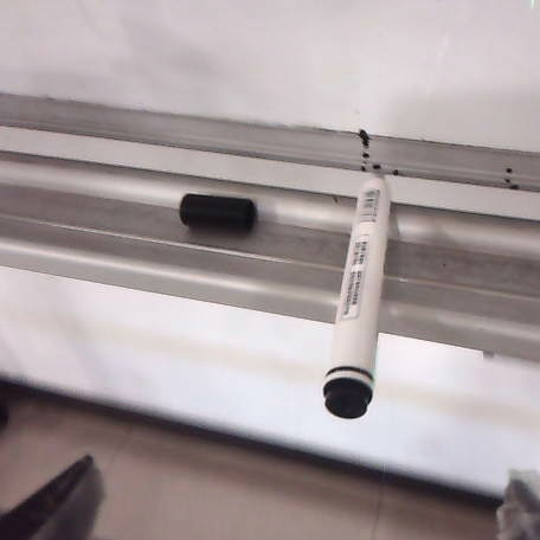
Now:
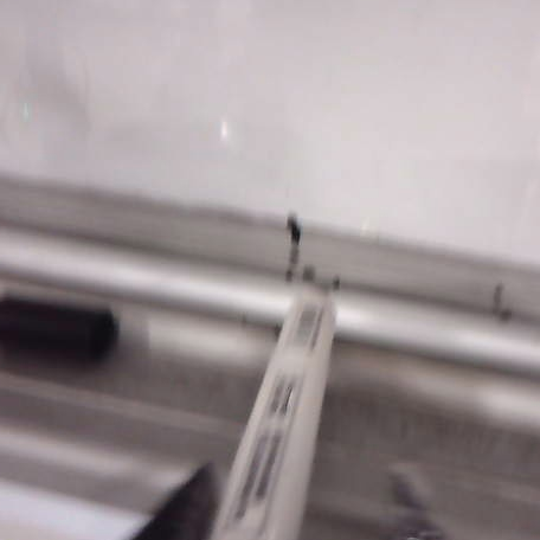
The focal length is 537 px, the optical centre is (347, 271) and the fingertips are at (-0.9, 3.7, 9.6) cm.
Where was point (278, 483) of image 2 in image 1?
[362, 294]
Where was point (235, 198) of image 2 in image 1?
[322, 118]
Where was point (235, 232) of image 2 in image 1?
[324, 142]
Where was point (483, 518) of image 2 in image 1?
[491, 313]
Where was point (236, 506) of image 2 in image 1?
[343, 309]
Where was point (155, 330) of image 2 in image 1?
[280, 211]
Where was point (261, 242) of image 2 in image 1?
[342, 147]
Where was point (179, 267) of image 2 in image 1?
[290, 167]
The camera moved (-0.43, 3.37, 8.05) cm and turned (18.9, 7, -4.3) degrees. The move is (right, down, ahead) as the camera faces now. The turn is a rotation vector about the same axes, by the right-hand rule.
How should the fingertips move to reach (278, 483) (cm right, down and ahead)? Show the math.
Match in image 1: (362, 294)
Lens distortion: small
With the camera's turn undone = (362, 294) rotated by (-18.9, -7, 4.3) degrees = (285, 480)
Parallax in x = 285 − 278 = 7 px, too small to triangulate
Depth ≈ 9.5 cm
Right of the camera = (x − centre x) × depth ÷ focal length = (278 − 347) × 9.5 ÷ 537 = -1.2 cm
Down from the camera = (y − centre y) × depth ÷ focal length = (483 − 271) × 9.5 ÷ 537 = 3.8 cm
From the fingertips = (right, down, depth) − fingertips = (-1.2, 3.8, 9.5) − (-0.9, 3.7, 9.6) = (-0.3, 0.1, -0.1) cm
If I closed now, would that point be between the fingertips? yes
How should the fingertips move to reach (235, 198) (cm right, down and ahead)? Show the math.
Match in image 1: (322, 118)
Lens distortion: small
With the camera's turn undone = (322, 118) rotated by (-18.9, -7, 4.3) degrees = (262, 295)
Parallax in y = 295 − 198 = 97 px
Pixels from centre = 295 − 271 = 24 px
Depth = (focal length × move down − pixels from centre × move ahead) ÷ parallax = (537 × 3.37 − 24 × 8.05) ÷ 97 = (1809.69 − 193.2) ÷ 97 = 1616.49 ÷ 97 = 16.7 cm
Right of the camera = (x − centre x) × depth ÷ focal length = (235 − 347) × 16.7 ÷ 537 = -3.5 cm
Down from the camera = (y − centre y) × depth ÷ focal length = (198 − 271) × 16.7 ÷ 537 = -2.3 cm
From the fingertips = (right, down, depth) − fingertips = (-3.5, -2.3, 16.7) − (-0.9, 3.7, 9.6) = (-2.6, -6.0, 7.1) cm
If I closed now, would that point be between the fingertips? no
